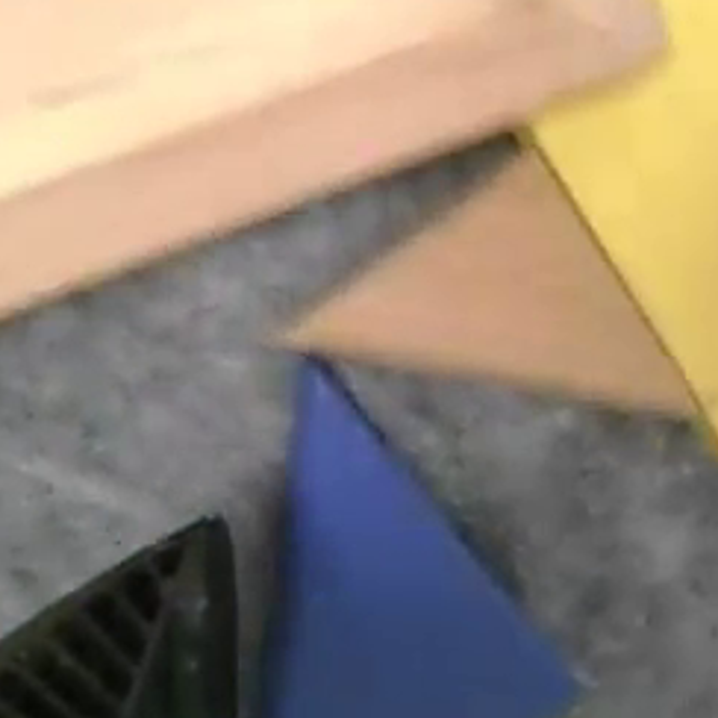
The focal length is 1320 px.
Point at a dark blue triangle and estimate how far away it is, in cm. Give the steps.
Pixel: (410, 678)
Opposite edges: (265, 664), (569, 704)
Size in the image = sqrt((569 - 265)**2 + (704 - 664)**2) = 307 px
Physical size ~ 3.4 cm
Depth = focal length * physical size / size in the image = 1320 * 3.4 / 307 = 14.6 cm
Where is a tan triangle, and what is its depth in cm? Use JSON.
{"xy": [501, 289], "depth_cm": 13.5}
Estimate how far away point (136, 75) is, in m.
0.124
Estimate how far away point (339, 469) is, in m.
0.134
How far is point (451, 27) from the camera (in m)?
0.129
